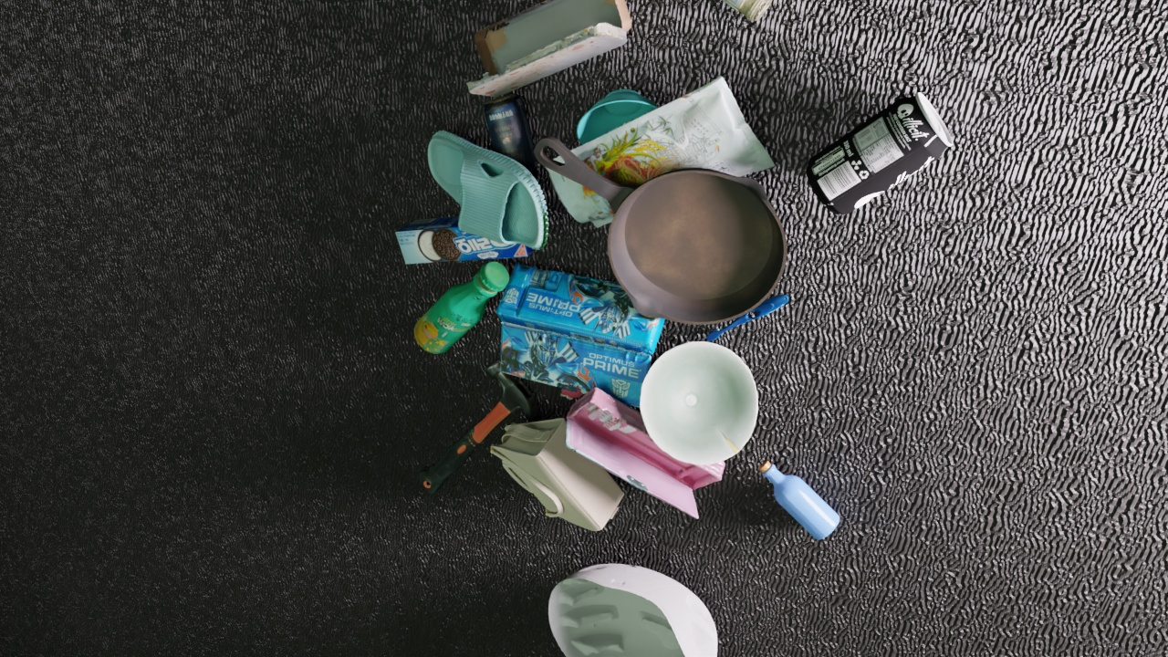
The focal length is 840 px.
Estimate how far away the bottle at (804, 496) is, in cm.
120.4
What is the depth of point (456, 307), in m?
1.257
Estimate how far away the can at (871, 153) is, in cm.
96.3
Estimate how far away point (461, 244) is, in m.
1.230
